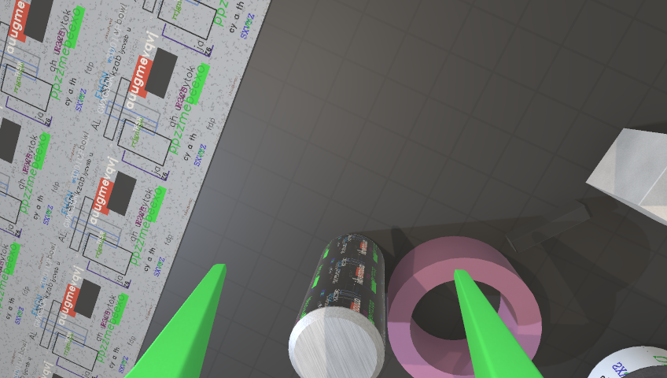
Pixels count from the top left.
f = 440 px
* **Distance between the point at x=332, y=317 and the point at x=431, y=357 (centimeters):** 14
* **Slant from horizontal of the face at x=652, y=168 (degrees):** 90
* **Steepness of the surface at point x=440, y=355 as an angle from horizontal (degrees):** 90
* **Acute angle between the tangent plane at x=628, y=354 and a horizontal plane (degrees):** 90
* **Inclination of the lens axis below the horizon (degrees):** 76
